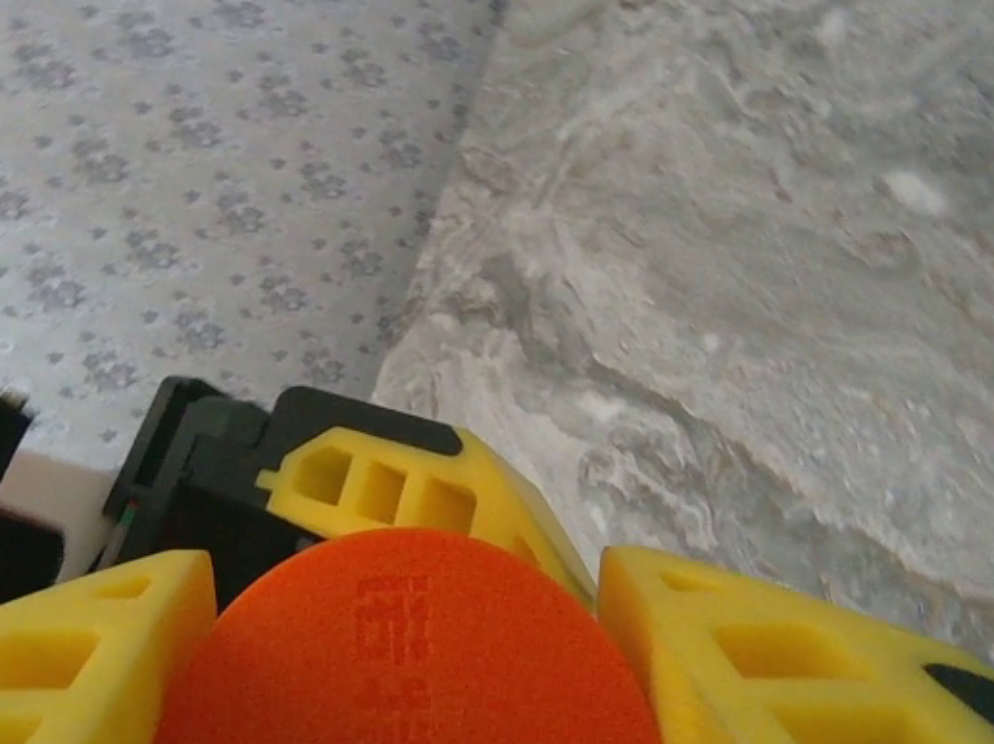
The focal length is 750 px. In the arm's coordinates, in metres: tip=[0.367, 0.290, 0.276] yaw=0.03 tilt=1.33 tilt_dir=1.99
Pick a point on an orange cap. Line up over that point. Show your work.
Orange cap: at (406, 656)
Going straight down, the gripper lands: right of the image
Error right in the image ~ 0.017 m, after correcting for the viewing angle (in raw pixels, the point is left of the landing spot)
Error up in the image ~ -0.014 m
Image right, in the arm's axes = (cos(yaw), sin(yaw)) = (cos(0.03), sin(0.03)) = (1.000, 0.030)
Image up, in the arm's axes = (-sin(yaw), cos(yaw)) = (-0.030, 1.000)
Move = error right * image right + error up * image up = 0.017 * (1.000, 0.030) + (-0.014) * (-0.030, 1.000) = (0.017, -0.013) m
New position = tip + move = (0.367, 0.290) + (0.017, -0.013) = (0.384, 0.277) m
Distance to move = sqrt(0.017**2 + (-0.013)**2) = 0.021 m
Lined up already (within 0.02 m)? 0.021 >= 0.02, so no
